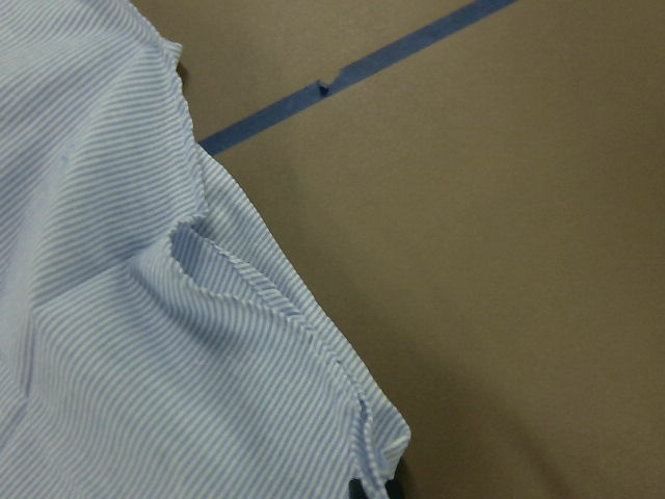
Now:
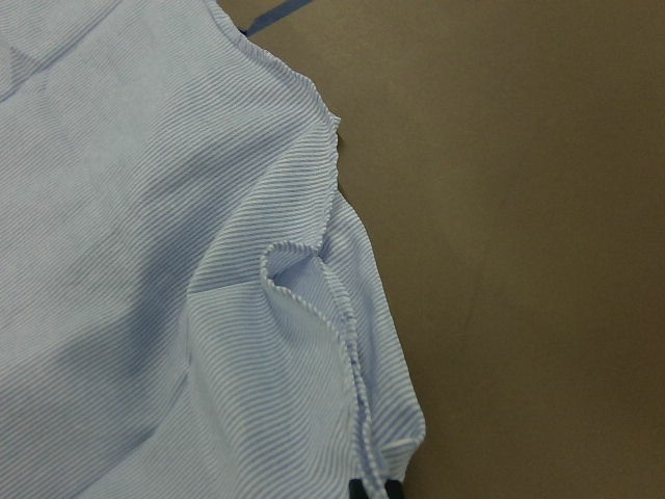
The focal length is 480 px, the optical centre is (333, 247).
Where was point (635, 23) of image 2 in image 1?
out of view
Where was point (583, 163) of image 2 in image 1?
out of view
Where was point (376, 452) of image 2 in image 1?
moved
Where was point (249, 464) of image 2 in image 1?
out of view
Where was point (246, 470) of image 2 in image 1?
out of view
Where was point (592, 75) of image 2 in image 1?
out of view
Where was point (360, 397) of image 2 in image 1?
moved
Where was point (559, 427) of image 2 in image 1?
out of view
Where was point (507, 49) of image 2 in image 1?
out of view
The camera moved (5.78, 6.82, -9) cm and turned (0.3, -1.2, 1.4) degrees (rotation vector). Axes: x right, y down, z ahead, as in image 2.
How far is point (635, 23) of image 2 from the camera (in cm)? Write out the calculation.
In image 1: out of view, so can't triangulate
Depth ~ 28.1 cm
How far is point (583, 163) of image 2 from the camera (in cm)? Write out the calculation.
In image 1: out of view, so can't triangulate
Depth ~ 26.1 cm
